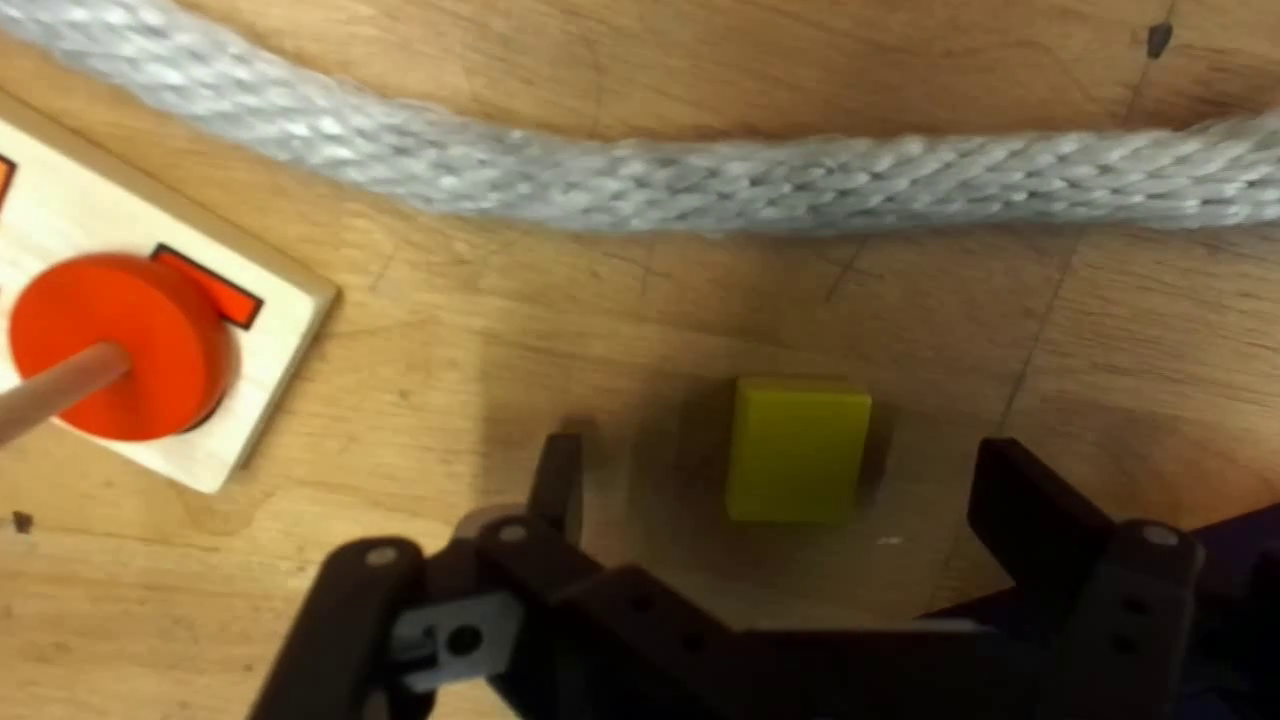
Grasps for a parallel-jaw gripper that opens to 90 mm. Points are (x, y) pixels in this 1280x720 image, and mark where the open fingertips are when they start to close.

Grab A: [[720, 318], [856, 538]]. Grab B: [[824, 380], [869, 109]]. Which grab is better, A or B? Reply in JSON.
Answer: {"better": "A", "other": "finger_hits_object"}

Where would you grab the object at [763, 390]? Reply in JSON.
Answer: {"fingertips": [[678, 433], [895, 441]]}

